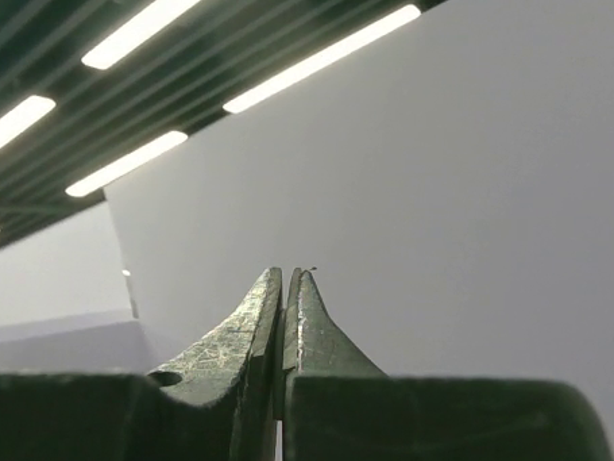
From where this photo was taken, how far away is the point at 613,100? Reply in plain English.
From the lens, the point at 613,100 is about 65.8 centimeters away.
From where this photo was taken, how far away is the point at 329,15? Reply in plain English.
From the lens, the point at 329,15 is about 244.4 centimeters away.
From where this photo was taken, how far away is the point at 26,176? Reply in plain English.
From the lens, the point at 26,176 is about 368.7 centimeters away.
From where this photo was taken, how far away is the point at 72,330? Reply in plain English.
From the lens, the point at 72,330 is about 110.1 centimeters away.
From where this photo was taken, how far away is the point at 6,60? Reply in plain English.
From the lens, the point at 6,60 is about 232.5 centimeters away.
